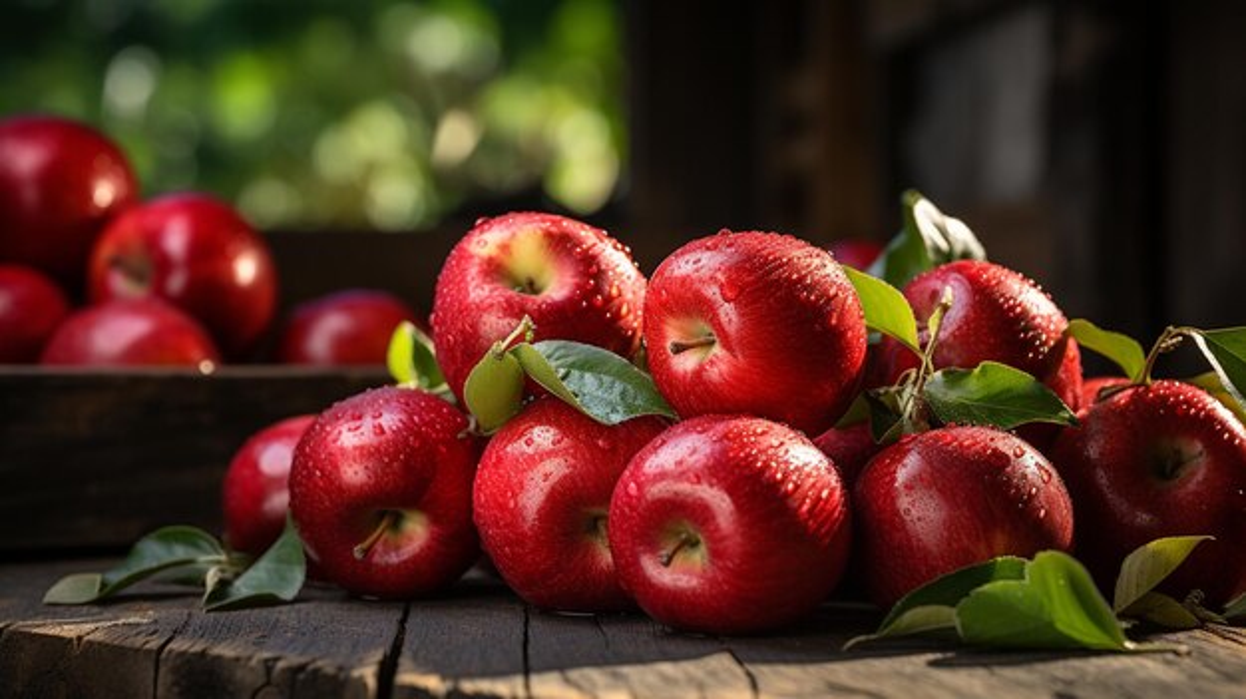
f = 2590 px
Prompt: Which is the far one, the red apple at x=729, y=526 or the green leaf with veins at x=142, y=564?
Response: green leaf with veins

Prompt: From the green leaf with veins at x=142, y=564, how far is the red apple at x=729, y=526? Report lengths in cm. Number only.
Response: 25.4

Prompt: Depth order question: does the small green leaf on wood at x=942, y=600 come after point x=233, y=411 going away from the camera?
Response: No.

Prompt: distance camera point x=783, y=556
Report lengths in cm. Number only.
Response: 77.2

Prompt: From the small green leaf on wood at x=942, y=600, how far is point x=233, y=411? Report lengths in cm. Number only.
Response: 42.0

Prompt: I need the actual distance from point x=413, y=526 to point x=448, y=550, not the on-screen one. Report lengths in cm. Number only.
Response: 1.4

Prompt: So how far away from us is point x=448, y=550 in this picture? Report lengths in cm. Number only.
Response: 87.1

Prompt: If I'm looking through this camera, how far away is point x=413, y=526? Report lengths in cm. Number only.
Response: 87.1

